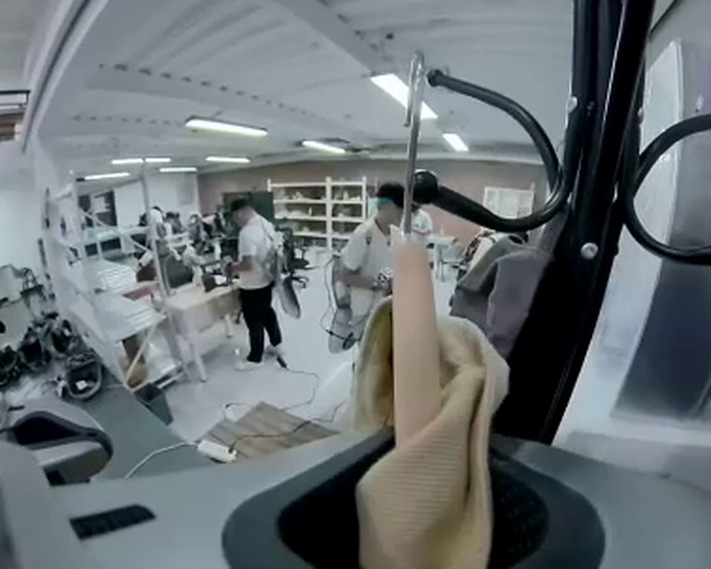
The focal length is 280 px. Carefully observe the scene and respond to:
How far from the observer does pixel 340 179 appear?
208.55 inches

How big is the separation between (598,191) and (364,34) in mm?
2444

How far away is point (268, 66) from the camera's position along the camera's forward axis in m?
2.381

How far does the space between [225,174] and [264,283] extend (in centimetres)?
446.9

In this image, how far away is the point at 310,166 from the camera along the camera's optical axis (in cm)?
539.3

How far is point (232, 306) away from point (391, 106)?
122.86 inches

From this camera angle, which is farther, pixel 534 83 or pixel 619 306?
pixel 534 83

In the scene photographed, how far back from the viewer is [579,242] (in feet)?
0.500

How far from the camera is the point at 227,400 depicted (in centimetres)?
239.3

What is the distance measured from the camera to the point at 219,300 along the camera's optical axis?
112.02 inches

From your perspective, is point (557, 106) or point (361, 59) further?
point (557, 106)

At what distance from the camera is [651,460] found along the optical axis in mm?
285

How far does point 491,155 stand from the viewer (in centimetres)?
430.5

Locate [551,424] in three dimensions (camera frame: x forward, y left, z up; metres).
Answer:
(0.204, -0.174, -0.133)

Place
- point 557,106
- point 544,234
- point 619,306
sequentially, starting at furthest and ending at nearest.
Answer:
1. point 557,106
2. point 619,306
3. point 544,234

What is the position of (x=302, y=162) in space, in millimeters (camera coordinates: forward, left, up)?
(5418, 1087, 2347)

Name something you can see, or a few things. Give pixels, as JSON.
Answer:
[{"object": "wooden hanger", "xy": [410, 349]}, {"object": "fabric", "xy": [427, 460]}]

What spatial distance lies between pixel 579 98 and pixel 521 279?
0.141m
